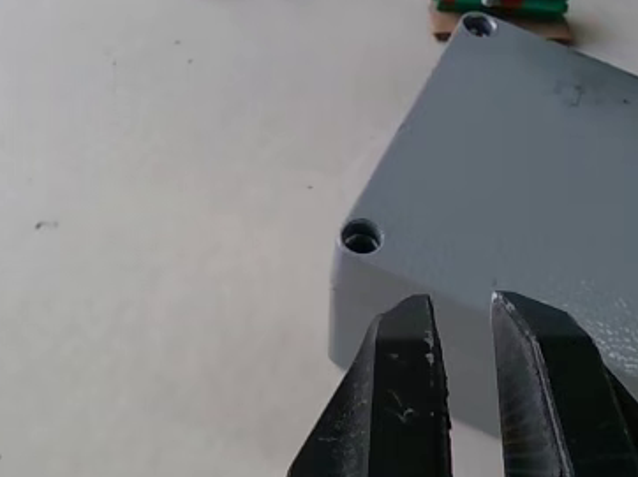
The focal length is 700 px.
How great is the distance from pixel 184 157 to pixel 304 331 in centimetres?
6.6

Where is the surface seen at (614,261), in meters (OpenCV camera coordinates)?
(0.058, 0.004, 0.132)

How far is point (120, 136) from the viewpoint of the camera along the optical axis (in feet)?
0.703

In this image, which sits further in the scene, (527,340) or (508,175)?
(508,175)

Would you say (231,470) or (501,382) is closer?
(501,382)

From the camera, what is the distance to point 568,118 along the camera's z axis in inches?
5.96

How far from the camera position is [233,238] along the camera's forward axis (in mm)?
197

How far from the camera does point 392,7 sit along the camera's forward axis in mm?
249

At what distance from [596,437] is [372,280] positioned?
73 mm

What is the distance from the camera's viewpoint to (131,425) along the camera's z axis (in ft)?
0.553

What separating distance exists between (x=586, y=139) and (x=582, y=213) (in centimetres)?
2.0

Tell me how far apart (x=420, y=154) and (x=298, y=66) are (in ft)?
0.328

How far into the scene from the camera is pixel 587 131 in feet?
0.491

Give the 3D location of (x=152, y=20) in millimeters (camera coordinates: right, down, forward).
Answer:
(-55, -72, 240)

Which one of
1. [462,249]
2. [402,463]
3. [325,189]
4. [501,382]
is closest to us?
[402,463]

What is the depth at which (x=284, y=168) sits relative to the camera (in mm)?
210

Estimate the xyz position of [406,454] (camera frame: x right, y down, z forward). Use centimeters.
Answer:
(0.8, 2.0, 6.3)

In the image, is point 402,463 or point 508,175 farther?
point 508,175

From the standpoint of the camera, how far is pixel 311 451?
0.226 feet

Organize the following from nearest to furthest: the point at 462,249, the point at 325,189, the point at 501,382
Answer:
the point at 501,382
the point at 462,249
the point at 325,189

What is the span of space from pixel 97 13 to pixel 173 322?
0.387ft

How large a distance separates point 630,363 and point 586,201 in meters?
0.036

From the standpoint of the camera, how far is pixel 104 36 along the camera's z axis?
23.6 centimetres
